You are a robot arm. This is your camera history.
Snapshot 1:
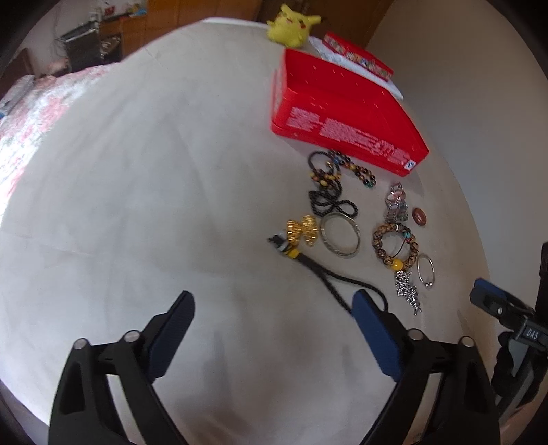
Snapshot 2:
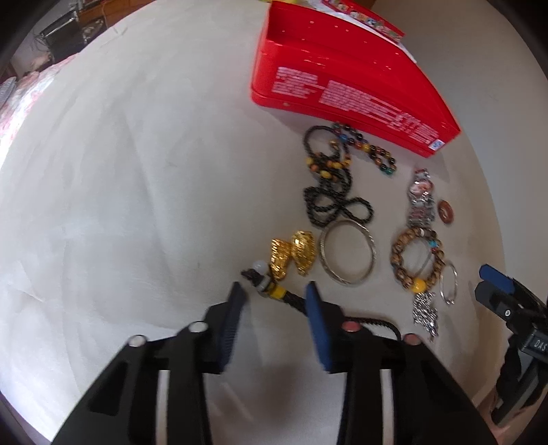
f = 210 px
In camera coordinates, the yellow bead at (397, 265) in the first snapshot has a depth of 8.3 inches.
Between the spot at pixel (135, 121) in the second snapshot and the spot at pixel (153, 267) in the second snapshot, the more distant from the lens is the spot at pixel (135, 121) in the second snapshot.
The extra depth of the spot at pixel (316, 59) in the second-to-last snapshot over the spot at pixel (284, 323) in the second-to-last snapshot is 5.9 inches.
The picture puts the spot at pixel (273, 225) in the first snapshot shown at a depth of 7.7 inches.
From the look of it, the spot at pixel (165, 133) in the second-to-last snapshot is 8.2 inches from the camera.
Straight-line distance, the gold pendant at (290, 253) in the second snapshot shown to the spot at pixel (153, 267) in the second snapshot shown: 3.5 inches.
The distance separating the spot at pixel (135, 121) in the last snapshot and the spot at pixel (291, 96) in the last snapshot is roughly 5.6 inches.
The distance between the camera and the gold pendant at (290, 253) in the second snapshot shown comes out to 5.4 inches.
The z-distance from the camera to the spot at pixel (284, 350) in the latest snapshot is 4.7 inches.
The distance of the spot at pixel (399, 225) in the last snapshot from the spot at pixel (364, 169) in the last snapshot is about 2.5 inches.
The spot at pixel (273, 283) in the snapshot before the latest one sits 6.8 inches from the camera.
